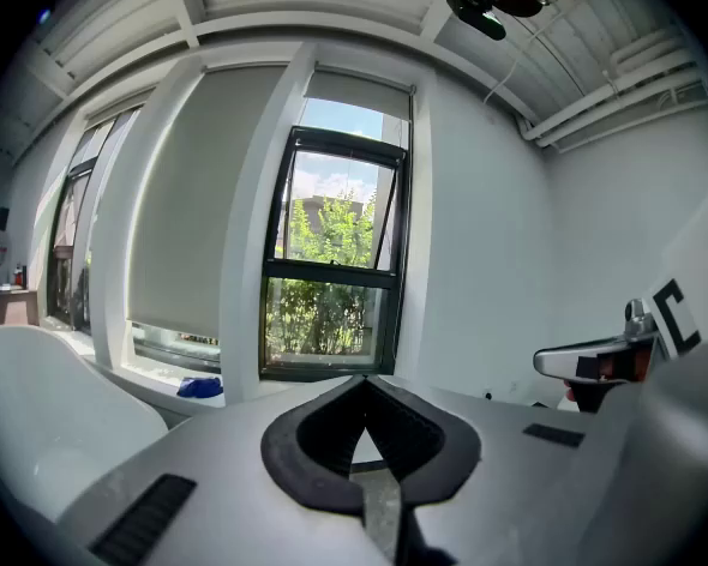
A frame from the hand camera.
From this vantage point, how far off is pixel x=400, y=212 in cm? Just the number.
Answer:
104.7
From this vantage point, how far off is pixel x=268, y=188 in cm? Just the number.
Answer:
78.1
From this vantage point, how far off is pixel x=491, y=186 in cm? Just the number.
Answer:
86.5
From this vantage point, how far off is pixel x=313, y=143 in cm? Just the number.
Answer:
97.6
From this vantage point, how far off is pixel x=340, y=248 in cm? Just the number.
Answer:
109.1
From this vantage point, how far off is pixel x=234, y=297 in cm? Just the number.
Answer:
63.4
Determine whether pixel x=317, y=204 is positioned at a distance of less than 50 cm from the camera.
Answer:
no
